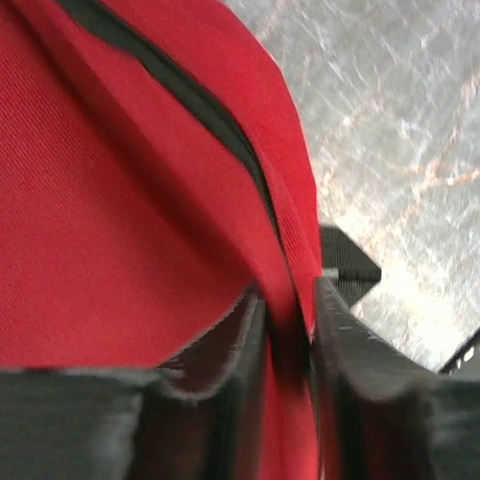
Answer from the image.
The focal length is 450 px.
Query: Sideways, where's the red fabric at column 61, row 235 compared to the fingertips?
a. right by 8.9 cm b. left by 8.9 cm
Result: b
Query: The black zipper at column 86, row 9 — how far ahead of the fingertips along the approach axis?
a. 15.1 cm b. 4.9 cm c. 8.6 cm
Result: c
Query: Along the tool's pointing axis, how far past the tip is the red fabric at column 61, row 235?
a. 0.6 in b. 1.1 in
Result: b
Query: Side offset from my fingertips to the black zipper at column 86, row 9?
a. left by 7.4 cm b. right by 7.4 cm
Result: a
